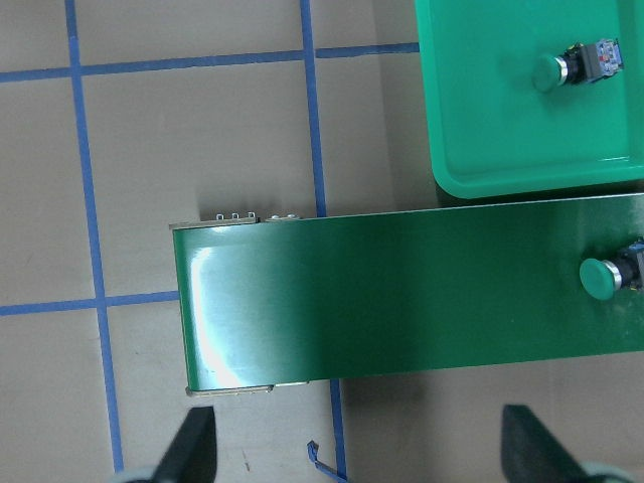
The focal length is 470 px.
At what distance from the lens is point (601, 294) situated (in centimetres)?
42.5

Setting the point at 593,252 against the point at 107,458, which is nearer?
the point at 593,252

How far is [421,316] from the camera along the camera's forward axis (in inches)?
16.94

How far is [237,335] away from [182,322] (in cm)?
5.3

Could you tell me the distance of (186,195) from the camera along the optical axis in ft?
1.604

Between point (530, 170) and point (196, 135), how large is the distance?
0.353 meters

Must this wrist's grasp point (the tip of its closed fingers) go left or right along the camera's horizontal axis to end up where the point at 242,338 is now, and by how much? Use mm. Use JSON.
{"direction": "left", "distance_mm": 89}

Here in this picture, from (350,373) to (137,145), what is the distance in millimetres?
317

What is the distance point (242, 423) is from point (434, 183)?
0.331 metres

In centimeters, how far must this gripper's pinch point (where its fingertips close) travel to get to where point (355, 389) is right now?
36.1

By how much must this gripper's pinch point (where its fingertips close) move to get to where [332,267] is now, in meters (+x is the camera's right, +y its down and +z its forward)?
(-0.006, -0.034, 0.265)

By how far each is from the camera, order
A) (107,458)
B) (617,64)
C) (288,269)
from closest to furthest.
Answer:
(288,269)
(617,64)
(107,458)

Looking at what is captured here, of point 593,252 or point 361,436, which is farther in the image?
point 361,436

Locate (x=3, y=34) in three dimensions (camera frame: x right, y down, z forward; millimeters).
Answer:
(-331, -212, 474)

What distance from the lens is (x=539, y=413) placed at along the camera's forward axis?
51.4cm

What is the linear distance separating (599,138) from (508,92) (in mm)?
111

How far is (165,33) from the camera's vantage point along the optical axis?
0.479m

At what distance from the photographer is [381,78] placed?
488mm

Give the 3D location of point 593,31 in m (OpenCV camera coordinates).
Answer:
(0.282, -0.222, 0.490)

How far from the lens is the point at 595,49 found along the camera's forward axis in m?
0.459

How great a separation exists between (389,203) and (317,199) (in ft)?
0.254

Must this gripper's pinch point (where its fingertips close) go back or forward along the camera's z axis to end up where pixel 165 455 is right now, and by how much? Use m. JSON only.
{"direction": "back", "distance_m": 0.045}

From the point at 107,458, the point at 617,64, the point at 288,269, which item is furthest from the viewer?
the point at 107,458

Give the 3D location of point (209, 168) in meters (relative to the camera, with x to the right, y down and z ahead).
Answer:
(-0.122, -0.076, 0.488)

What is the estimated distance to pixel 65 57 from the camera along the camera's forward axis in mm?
477

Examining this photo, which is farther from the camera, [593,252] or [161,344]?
[161,344]

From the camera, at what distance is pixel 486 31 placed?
0.487 meters
